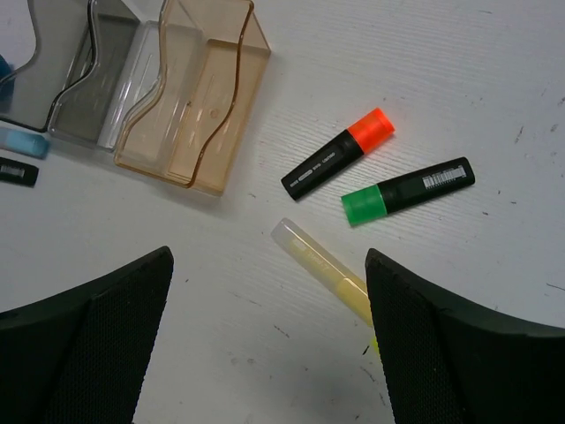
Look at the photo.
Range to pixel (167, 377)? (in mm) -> 327 millimeters or so.
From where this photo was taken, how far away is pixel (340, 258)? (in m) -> Roughly 0.298 meters.
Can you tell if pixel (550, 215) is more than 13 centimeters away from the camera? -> yep
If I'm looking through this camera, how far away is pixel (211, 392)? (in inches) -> Around 12.4 inches.
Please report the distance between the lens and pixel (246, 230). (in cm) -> It's 32.2 centimeters away.
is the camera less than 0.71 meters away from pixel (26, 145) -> yep
